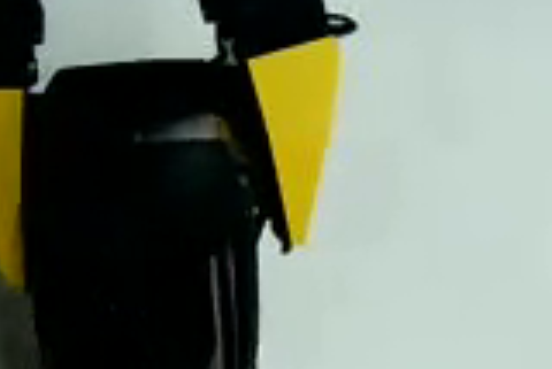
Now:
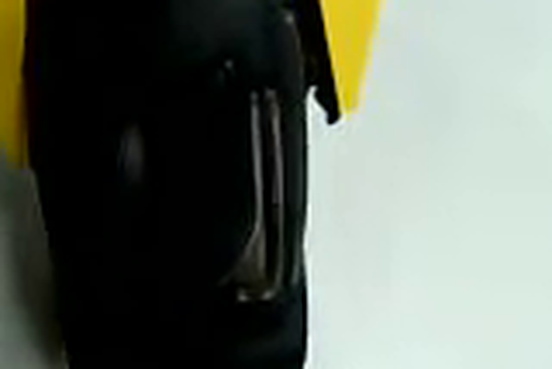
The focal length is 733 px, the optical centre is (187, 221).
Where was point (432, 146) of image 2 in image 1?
[381, 239]
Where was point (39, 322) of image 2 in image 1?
out of view
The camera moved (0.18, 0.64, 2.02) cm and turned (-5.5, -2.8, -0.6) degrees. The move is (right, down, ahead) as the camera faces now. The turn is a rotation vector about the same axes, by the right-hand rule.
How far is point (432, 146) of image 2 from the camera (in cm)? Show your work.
In image 1: (381, 239)
Lens distortion: too large to triangulate
Estimated depth ≈ 20.0 cm
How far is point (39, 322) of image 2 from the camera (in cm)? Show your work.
In image 1: out of view, so can't triangulate
Estimated depth ≈ 16.7 cm
